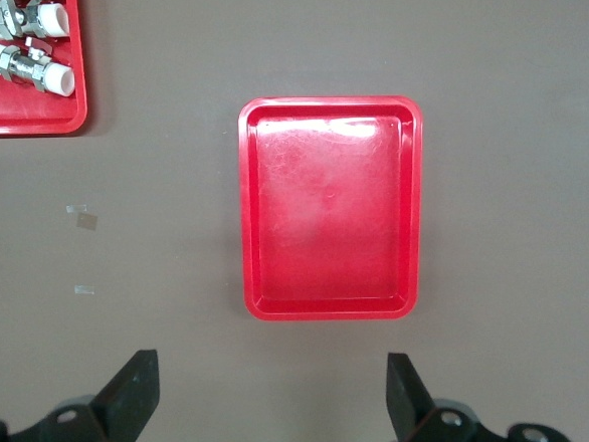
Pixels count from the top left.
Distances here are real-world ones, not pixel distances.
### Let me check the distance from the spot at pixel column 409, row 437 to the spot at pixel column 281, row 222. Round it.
0.51 metres.

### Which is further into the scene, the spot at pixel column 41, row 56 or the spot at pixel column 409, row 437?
The spot at pixel column 41, row 56.

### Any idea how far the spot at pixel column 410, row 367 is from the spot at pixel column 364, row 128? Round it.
0.49 metres.

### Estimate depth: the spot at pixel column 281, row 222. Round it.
0.60 metres.

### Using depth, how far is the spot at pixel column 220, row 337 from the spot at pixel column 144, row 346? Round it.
0.13 metres.

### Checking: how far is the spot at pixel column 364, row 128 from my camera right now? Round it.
0.58 metres.

